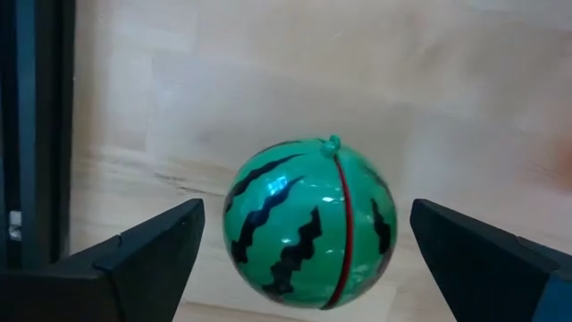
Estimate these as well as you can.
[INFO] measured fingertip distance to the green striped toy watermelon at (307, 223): 27 millimeters
